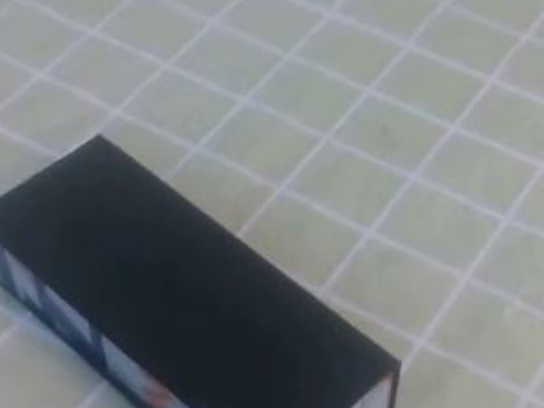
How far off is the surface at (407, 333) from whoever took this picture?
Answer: ~44 centimeters
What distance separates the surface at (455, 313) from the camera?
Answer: ~45 centimeters
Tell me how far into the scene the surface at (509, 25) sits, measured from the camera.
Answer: ~58 centimeters
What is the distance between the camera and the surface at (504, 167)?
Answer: ~51 centimeters
